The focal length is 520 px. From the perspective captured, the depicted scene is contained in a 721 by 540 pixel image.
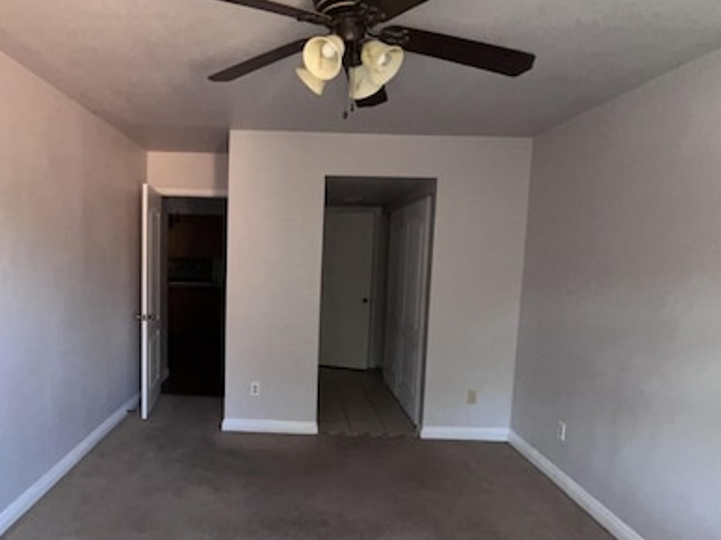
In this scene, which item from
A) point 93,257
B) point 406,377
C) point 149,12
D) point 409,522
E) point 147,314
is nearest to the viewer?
point 149,12

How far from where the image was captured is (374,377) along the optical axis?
6118mm

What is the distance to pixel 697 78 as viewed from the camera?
257 centimetres

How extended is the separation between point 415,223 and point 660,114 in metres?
2.31

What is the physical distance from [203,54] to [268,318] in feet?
7.00

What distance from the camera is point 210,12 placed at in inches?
76.6

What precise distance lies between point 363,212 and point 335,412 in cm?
272

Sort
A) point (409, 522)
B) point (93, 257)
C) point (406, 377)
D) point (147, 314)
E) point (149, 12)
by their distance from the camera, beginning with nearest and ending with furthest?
point (149, 12) < point (409, 522) < point (93, 257) < point (147, 314) < point (406, 377)

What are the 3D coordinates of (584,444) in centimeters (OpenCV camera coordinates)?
(130, 105, 323)

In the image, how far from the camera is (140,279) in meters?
4.31

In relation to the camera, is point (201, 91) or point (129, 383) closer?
point (201, 91)

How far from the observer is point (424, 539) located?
265 centimetres

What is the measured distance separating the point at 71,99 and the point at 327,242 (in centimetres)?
382

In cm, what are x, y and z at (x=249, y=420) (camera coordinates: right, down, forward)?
(-91, 122, 401)

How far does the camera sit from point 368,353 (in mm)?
6478

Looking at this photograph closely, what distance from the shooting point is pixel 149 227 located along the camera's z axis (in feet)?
13.4

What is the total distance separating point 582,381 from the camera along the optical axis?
329 cm

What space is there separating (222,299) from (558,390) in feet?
18.1

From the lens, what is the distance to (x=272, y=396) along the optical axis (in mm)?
4022

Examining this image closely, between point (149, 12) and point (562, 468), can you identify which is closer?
point (149, 12)

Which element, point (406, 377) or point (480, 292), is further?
point (406, 377)

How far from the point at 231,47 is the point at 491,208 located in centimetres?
250

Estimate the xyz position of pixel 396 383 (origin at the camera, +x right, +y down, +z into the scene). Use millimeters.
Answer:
(335, 1176, 5340)
